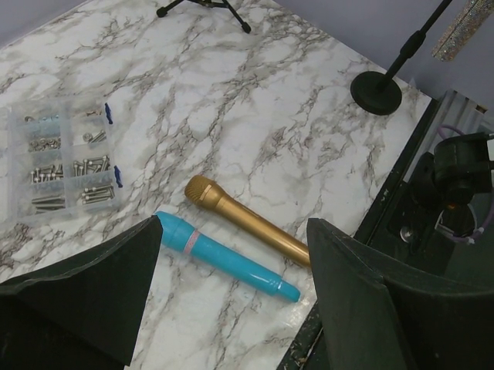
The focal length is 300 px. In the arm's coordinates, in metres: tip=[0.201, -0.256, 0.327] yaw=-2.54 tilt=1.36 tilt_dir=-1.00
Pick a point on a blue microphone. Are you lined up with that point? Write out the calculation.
Blue microphone: at (181, 237)
Going straight down, the gripper lands at: (213, 303)
Gap right in the picture ≈ -0.049 m
Gap up in the picture ≈ 0.080 m
Picture right, in the arm's axes = (cos(yaw), sin(yaw)) = (cos(-2.54), sin(-2.54)) = (-0.824, -0.566)
Picture up, in the arm's axes = (-sin(yaw), cos(yaw)) = (0.566, -0.824)
Move = gap right × picture right + gap up × picture up = -0.049 × (-0.824, -0.566) + 0.080 × (0.566, -0.824) = (0.086, -0.038) m
New position = tip + move = (0.201, -0.256) + (0.086, -0.038) = (0.287, -0.294) m
Distance to move = √(0.086² + (-0.038)²) = 0.094 m
Lined up (within 0.02 m)? 0.094 ≥ 0.02, so no
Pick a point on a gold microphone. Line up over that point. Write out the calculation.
Gold microphone: at (204, 193)
Going straight down, the gripper lands at: (213, 303)
Gap right in the picture ≈ -0.020 m
Gap up in the picture ≈ 0.145 m
Picture right, in the arm's axes = (cos(yaw), sin(yaw)) = (cos(-2.54), sin(-2.54)) = (-0.824, -0.566)
Picture up, in the arm's axes = (-sin(yaw), cos(yaw)) = (0.566, -0.824)
Move = gap right × picture right + gap up × picture up = -0.020 × (-0.824, -0.566) + 0.145 × (0.566, -0.824) = (0.099, -0.108) m
New position = tip + move = (0.201, -0.256) + (0.099, -0.108) = (0.300, -0.364) m
Distance to move = √(0.099² + (-0.108)²) = 0.147 m
Already lined up (within 0.02 m)? 0.147 ≥ 0.02, so no
